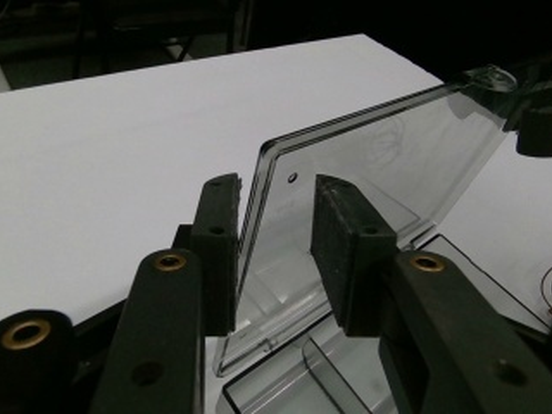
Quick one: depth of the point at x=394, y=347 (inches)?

2.8 in

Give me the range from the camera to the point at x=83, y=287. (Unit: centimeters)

22.1 cm

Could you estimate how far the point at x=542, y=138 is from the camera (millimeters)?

182 mm

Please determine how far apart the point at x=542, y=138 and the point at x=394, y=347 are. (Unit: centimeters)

16.0 cm

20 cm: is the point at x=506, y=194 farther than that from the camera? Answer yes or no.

yes

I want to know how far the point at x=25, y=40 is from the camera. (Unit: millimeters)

1483 mm

